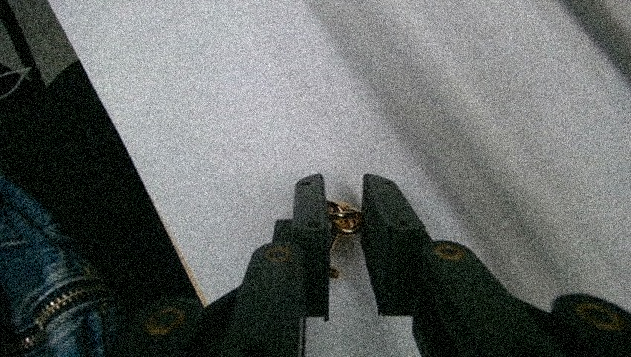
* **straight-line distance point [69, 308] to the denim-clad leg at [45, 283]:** 1.9cm
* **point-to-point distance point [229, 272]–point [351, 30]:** 10.3cm
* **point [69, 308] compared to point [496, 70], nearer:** Point [496, 70]
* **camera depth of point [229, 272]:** 12.1cm
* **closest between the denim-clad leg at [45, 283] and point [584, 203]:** Point [584, 203]
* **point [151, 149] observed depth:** 12.9cm
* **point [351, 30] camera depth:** 12.3cm
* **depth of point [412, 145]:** 11.7cm
